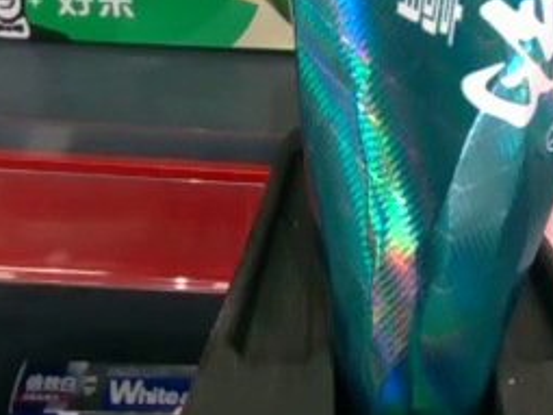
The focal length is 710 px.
How far apart are point (9, 342) and point (105, 24) in real space, point to point? Report lengths in millimeters. Reply in plain English. -> Roughly 472 mm.
How far apart are point (89, 214) and point (254, 133) in real space, point to point? Report lengths in millimeters. Reply in plain English. -> Roughly 56 mm.
How far apart are point (109, 344) and point (228, 68) in real space, point to point? Report lengths in millimeters. Reply in plain English. -> Roughly 448 mm.
how far away is point (105, 24) from the camera in this shot
Report lengths in millimeters. Reply in plain English. -> About 249 mm from the camera.
In this image, which is closer: point (89, 214) or point (9, 342)? Reply in plain English. -> It looks like point (89, 214) is nearer.
Ranking point (543, 385) and point (254, 133) by distance from the camera, which comes out farther? Reply in plain English. -> Point (254, 133) is further.
Is the camera closer to point (228, 68) than to point (109, 344)? Answer yes or no. -> yes
